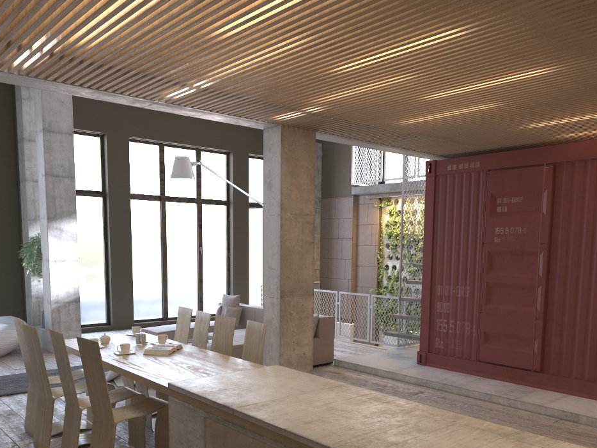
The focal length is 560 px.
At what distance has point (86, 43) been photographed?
13.4 ft

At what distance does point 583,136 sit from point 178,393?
573cm

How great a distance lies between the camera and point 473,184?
26.2 ft

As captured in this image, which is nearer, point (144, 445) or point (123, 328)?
point (144, 445)

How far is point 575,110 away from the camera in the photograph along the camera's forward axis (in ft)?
18.7

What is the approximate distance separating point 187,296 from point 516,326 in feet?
28.4

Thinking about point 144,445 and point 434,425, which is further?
point 144,445

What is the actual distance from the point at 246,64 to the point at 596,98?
3.15 metres

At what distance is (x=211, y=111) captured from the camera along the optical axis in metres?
5.95

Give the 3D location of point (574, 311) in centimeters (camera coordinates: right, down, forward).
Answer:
(341, 107, 678)

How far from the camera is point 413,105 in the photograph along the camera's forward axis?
5596mm

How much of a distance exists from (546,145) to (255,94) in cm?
427

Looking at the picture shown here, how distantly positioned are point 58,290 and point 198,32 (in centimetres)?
731

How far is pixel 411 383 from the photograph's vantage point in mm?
7656

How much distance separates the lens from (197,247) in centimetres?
1406

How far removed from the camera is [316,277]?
48.0 ft

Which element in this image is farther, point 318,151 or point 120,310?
point 318,151

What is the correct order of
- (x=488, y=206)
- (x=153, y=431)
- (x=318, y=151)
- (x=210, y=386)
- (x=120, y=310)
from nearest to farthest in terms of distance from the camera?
(x=210, y=386) → (x=153, y=431) → (x=488, y=206) → (x=120, y=310) → (x=318, y=151)

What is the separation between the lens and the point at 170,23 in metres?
3.74

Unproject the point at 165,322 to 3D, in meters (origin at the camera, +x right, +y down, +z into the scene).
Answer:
(-3.18, 2.33, 13.20)

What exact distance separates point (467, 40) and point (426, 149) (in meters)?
4.08

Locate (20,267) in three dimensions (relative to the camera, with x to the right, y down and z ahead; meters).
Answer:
(-5.39, 0.85, 10.96)

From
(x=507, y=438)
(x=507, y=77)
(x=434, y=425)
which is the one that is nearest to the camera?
(x=507, y=438)
